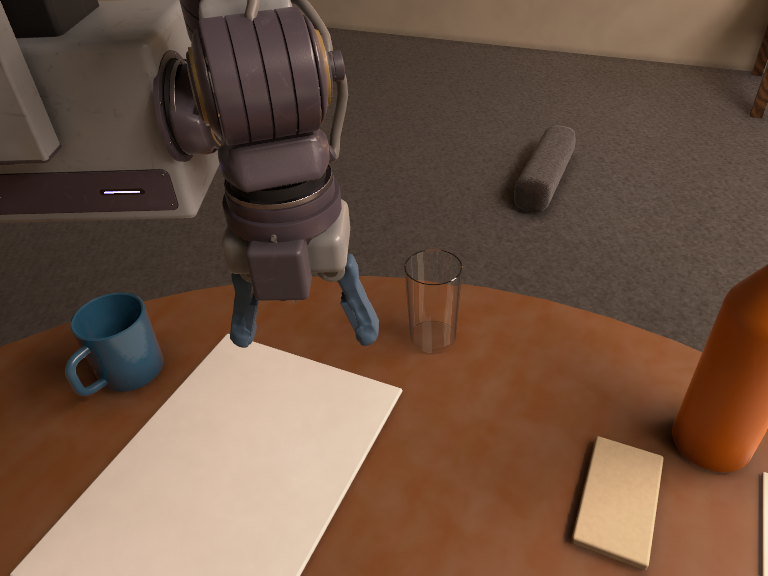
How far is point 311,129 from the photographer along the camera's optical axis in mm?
329

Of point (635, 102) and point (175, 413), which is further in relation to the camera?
point (635, 102)

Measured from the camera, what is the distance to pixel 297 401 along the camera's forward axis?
2.450 feet

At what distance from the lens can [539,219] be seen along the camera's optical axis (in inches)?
93.25

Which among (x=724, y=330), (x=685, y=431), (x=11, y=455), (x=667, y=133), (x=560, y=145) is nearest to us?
(x=724, y=330)

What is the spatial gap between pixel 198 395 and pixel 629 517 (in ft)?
1.640

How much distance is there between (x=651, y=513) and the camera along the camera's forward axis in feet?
2.002

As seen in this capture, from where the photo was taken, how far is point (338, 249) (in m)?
0.367

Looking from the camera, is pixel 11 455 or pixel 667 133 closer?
pixel 11 455

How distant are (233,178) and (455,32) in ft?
12.826

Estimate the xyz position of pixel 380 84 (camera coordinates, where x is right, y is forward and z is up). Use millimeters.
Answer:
(-19, 3440, 1125)

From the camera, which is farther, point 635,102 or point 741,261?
point 635,102

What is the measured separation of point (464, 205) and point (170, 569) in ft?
6.669

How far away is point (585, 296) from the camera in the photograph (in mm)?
2021

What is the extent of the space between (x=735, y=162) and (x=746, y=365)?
2443 millimetres

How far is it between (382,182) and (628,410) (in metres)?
2.020

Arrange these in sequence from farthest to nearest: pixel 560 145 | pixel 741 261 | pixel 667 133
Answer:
pixel 667 133
pixel 560 145
pixel 741 261

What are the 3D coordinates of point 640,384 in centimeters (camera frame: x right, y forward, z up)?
(30.9, 75.0, -11.6)

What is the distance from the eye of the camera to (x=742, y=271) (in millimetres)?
2081

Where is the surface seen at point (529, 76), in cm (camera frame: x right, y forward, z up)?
(80.2, 343.0, 116.5)

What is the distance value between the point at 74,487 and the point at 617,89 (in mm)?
3252

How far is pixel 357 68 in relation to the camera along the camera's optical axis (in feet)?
11.936

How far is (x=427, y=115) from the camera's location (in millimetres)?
3111
